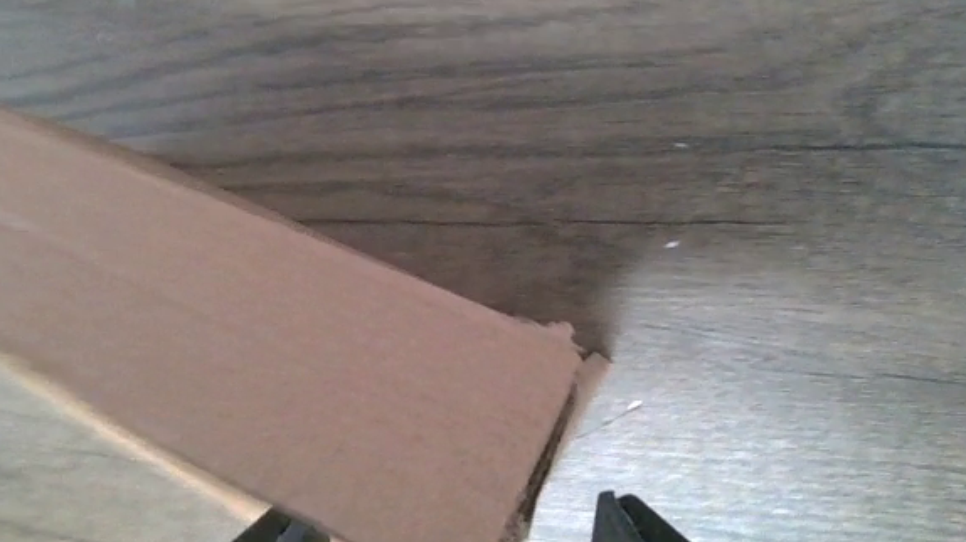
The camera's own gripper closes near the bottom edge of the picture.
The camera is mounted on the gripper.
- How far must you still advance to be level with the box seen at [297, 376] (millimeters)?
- 14 millimeters.
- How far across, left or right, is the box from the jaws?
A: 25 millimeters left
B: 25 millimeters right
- A
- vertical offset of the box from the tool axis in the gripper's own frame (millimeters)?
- 18 millimeters up.
